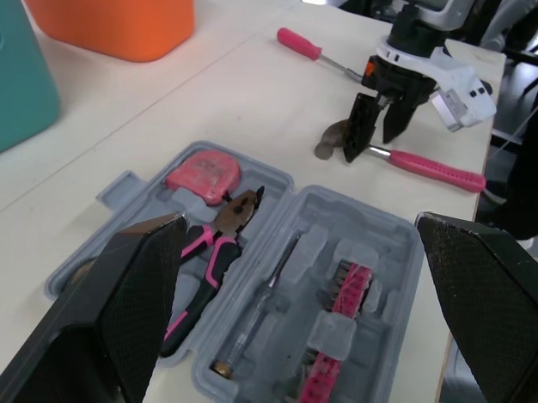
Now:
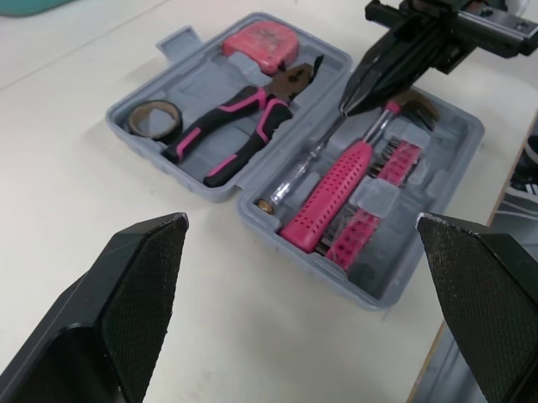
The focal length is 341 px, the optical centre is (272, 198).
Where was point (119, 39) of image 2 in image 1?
[60, 184]
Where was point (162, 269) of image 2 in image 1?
on the gripper
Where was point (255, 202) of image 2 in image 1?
[211, 366]
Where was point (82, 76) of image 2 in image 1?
[20, 234]
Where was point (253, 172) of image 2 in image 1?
[206, 329]
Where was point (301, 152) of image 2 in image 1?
[254, 294]
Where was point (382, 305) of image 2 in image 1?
out of view
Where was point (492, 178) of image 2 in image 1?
hidden
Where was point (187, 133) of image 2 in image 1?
hidden
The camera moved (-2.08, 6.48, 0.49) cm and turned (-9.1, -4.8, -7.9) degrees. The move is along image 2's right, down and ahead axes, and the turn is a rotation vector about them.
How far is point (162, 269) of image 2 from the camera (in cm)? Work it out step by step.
In image 1: it moves with the camera, so can't triangulate
Estimated depth ~ 8.1 cm
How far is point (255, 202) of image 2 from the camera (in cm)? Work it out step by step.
In image 1: (211, 366)
Lens distortion: small
Without the rotation = (211, 366) rotated by (9.1, 4.8, 7.9) degrees = (226, 294)
Shift in y = 294 - 202 = 92 px
Pixels from centre = 294 - 198 = 96 px
Depth = (focal length * move down - pixels from centre * move ahead) / shift = (341 * 6.48 - 96 * 0.49) / 92 = (2209.68 - 47.04) / 92 = 2162.64 / 92 = 23.5 cm
